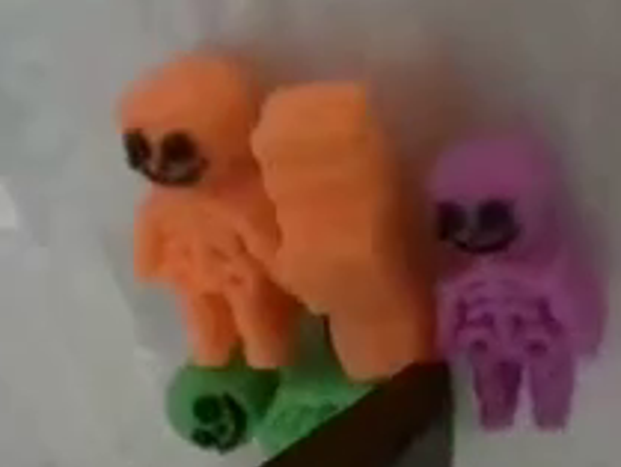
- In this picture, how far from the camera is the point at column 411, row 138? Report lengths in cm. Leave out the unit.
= 10.7
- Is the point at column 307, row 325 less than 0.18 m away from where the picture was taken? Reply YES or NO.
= YES.
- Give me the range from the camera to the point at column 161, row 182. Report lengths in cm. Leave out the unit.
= 10.4
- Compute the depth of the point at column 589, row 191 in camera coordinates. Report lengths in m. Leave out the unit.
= 0.102
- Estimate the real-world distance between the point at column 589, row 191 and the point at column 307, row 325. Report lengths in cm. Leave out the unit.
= 3.6
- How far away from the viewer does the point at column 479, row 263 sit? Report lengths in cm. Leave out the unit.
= 10.1
